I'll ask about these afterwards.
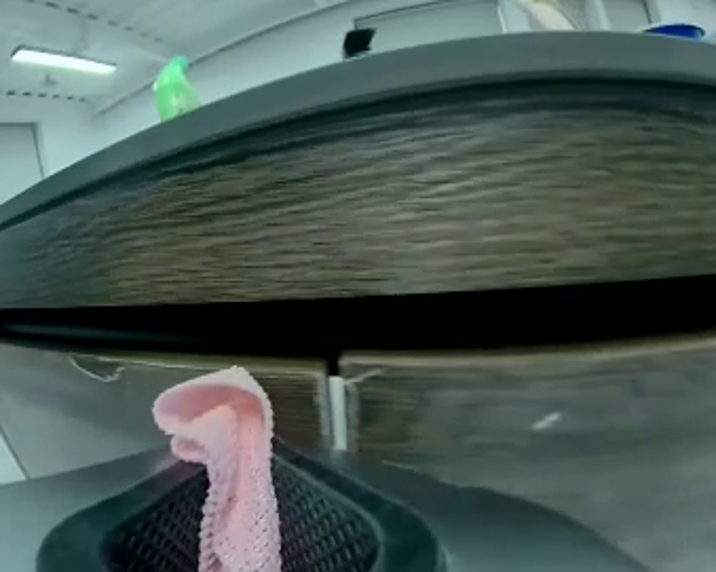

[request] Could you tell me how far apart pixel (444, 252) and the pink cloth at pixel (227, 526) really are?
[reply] 10.0 cm
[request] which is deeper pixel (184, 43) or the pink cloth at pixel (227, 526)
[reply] pixel (184, 43)
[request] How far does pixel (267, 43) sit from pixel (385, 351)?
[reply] 429.3 cm
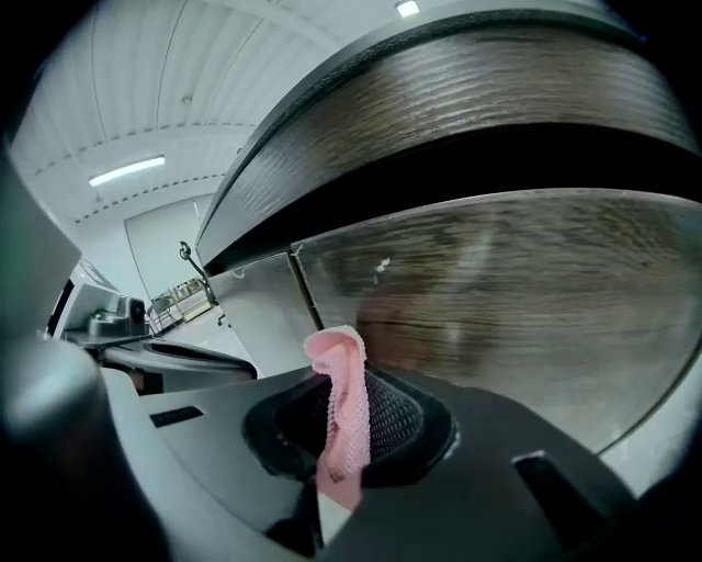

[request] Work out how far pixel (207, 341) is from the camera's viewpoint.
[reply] 147.4 cm
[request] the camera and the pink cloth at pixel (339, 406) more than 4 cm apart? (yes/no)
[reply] yes
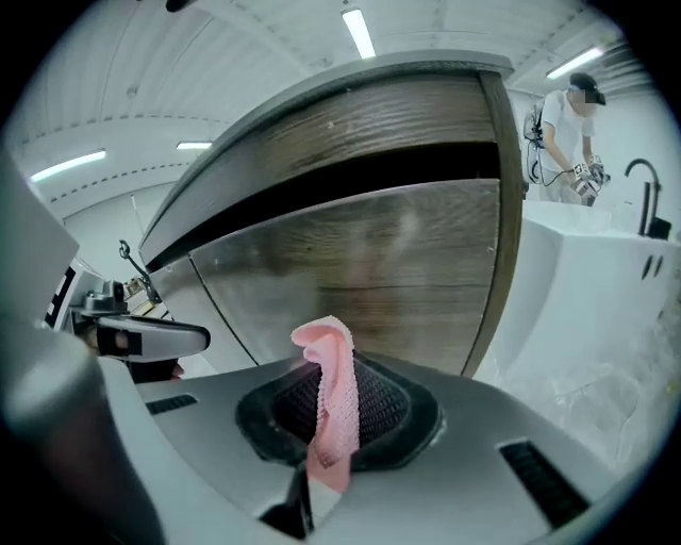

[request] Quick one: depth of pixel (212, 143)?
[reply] 10.5 cm
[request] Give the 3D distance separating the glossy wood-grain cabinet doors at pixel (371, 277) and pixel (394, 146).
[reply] 9.6 cm
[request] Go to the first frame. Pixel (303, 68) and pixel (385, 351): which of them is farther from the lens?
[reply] pixel (303, 68)
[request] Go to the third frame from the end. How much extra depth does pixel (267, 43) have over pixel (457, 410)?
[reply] 303.7 cm
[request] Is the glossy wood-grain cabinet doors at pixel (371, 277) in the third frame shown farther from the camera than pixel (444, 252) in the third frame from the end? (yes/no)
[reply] yes
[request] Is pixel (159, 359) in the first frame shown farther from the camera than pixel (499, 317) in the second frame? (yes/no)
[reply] yes
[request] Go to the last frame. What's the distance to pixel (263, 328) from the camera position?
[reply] 21.7 cm
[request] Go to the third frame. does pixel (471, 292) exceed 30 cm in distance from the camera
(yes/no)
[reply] no
